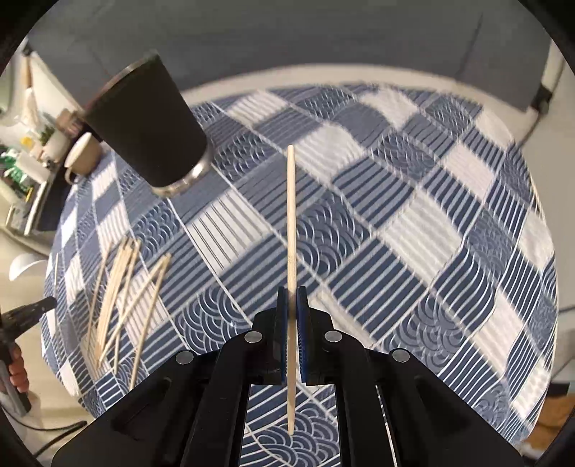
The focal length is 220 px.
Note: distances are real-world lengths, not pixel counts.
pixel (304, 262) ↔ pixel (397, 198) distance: 4.7 inches
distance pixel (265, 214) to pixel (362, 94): 9.6 inches
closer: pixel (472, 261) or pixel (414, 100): Pixel (472, 261)
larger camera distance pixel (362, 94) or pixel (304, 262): Pixel (362, 94)
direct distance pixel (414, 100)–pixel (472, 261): 9.9 inches
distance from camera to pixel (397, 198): 8.3 inches
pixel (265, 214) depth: 9.0 inches
